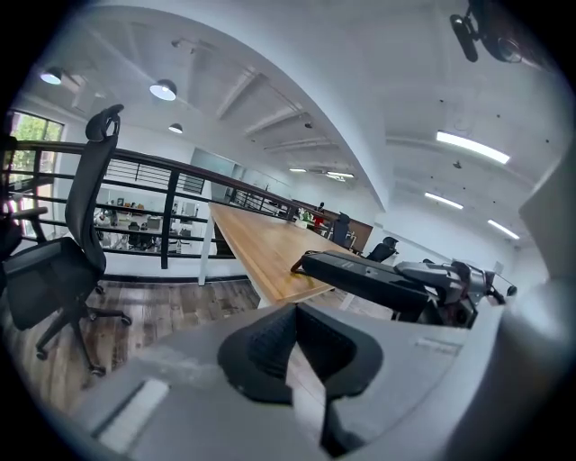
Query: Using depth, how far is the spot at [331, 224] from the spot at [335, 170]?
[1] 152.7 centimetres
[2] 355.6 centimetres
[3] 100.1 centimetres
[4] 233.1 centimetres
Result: 2
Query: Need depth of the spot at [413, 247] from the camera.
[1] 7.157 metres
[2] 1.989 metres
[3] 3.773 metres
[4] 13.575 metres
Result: 3
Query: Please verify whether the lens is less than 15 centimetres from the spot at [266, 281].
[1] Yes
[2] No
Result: 2
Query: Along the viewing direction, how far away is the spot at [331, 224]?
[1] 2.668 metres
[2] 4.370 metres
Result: 1
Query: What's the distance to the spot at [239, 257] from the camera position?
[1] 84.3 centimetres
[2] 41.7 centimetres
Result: 2
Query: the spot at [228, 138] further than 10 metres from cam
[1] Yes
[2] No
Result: 2
